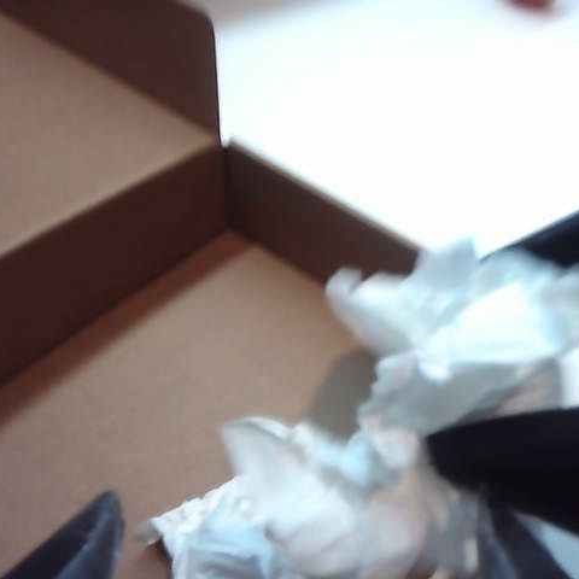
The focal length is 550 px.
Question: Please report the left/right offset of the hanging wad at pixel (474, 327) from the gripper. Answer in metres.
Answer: Right by 0.036 m

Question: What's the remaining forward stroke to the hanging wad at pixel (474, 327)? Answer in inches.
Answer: 1.4 in

